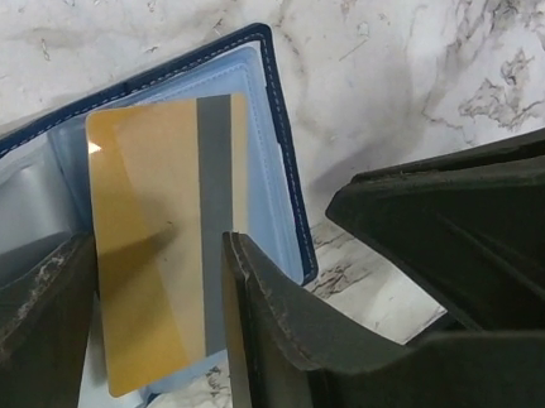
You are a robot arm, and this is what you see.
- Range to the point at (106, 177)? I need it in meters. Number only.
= 0.140
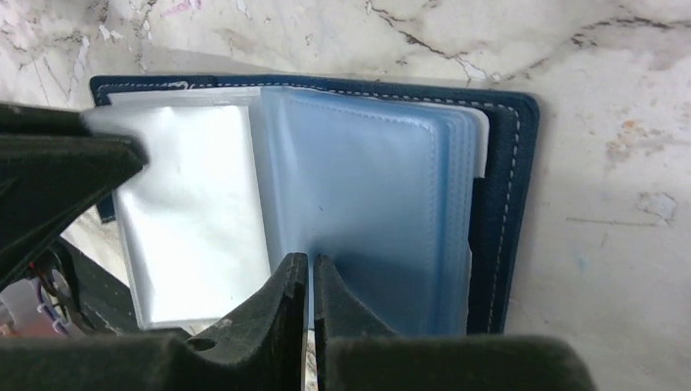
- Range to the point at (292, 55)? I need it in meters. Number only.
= 0.132
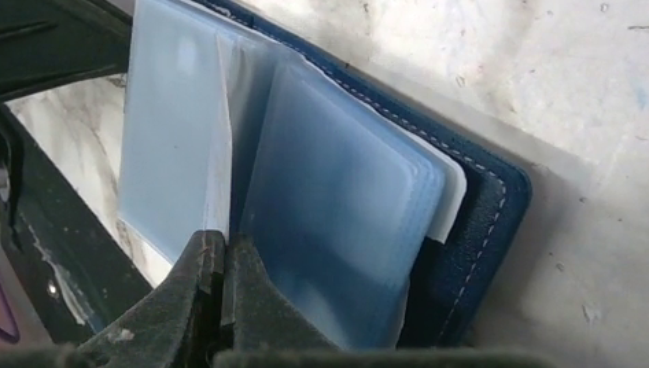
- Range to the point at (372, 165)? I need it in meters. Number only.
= 0.134
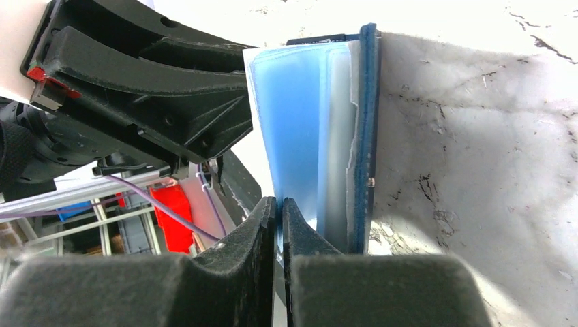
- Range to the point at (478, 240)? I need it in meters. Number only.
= 0.121
